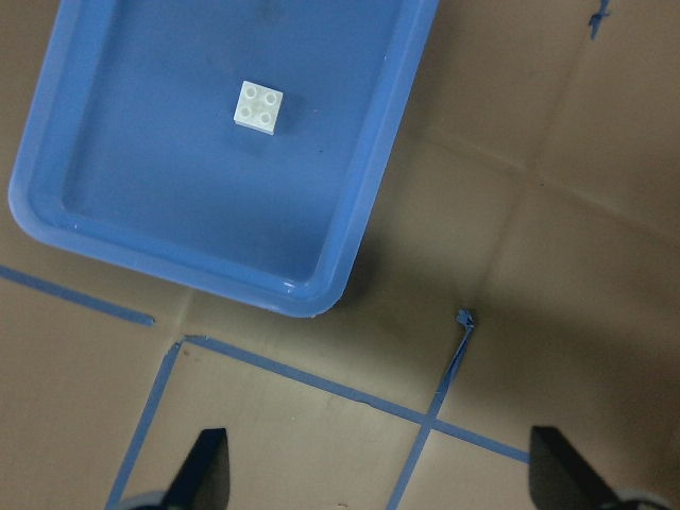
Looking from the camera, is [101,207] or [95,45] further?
[101,207]

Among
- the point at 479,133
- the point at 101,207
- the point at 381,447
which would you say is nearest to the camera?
the point at 101,207

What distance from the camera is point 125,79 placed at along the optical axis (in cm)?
39.8

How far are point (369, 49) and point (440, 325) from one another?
0.828 feet

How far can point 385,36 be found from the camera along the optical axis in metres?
0.415

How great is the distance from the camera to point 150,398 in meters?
0.435

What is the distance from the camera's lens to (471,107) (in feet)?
1.418

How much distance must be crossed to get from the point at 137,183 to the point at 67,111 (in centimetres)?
7.3

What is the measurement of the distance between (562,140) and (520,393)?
0.792ft

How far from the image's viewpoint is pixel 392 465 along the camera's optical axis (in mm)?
470

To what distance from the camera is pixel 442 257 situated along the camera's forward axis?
44.8 cm

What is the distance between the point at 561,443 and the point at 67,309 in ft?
1.348

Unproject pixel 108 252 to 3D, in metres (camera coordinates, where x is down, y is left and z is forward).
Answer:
(-0.001, 0.178, 0.371)

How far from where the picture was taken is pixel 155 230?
41.3 cm

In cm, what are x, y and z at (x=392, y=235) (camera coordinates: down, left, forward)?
(-1.7, -4.3, 44.0)

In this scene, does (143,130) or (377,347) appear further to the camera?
(377,347)

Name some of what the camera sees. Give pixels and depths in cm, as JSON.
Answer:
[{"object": "tray", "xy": [234, 191], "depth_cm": 41.9}]

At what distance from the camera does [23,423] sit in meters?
0.426
